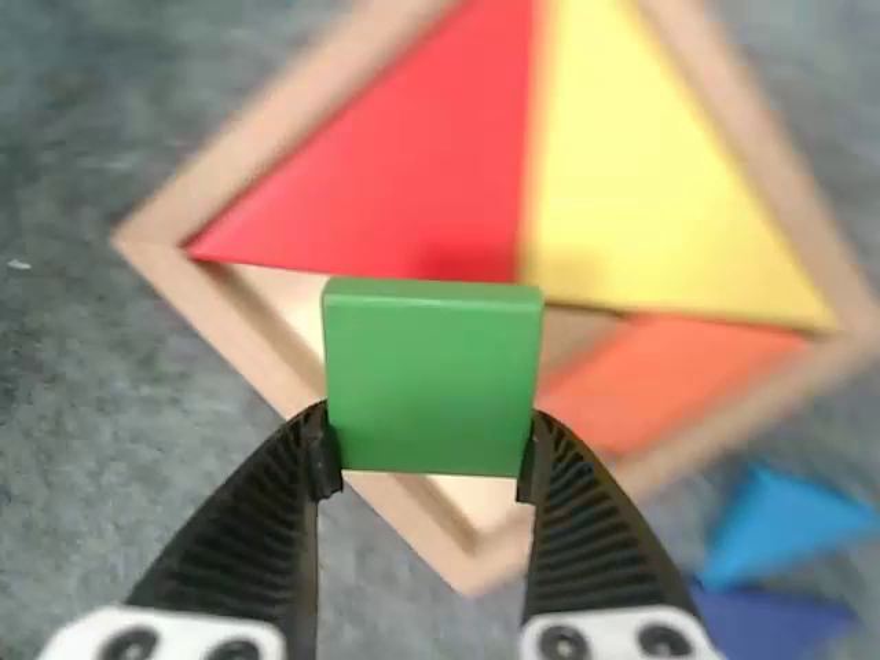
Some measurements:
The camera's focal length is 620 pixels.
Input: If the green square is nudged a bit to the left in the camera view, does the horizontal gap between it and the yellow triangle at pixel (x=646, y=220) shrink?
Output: No
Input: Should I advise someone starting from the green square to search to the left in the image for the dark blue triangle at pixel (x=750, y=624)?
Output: No
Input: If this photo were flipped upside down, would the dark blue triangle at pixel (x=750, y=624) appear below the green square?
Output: No
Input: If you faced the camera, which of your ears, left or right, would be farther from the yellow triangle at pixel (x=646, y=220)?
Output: Right
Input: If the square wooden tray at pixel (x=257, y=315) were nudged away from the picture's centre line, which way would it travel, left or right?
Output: Left
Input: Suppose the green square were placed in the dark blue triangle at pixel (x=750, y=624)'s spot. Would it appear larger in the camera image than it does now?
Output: No
